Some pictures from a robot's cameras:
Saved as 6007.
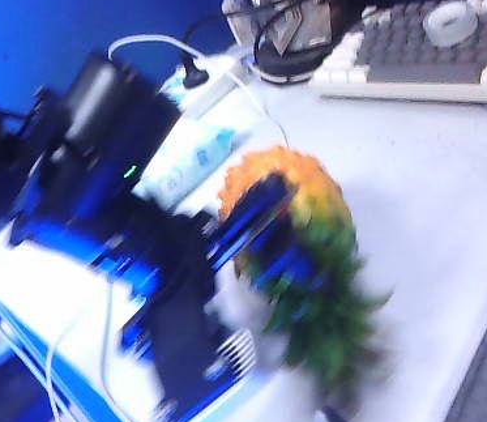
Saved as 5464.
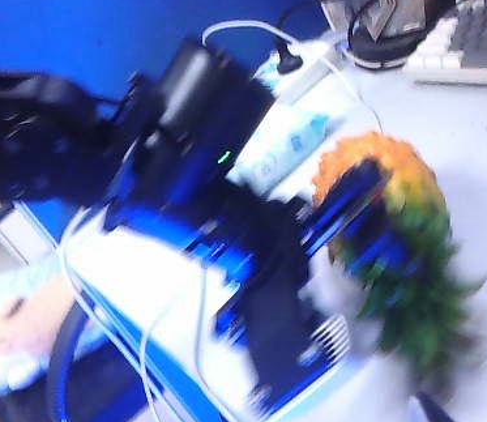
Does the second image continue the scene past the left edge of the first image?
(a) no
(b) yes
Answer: b
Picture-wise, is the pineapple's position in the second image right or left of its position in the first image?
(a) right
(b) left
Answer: a
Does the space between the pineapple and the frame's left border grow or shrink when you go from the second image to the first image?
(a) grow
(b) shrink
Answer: b
